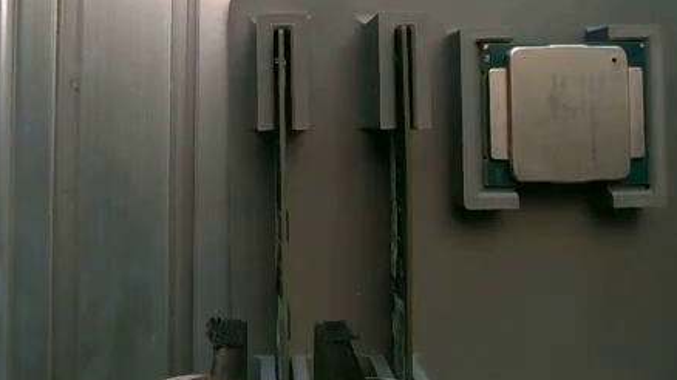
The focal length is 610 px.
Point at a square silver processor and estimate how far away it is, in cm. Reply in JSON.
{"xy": [568, 90], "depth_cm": 18.8}
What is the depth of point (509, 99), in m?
0.189
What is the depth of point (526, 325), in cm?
20.0
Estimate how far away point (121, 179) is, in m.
0.210
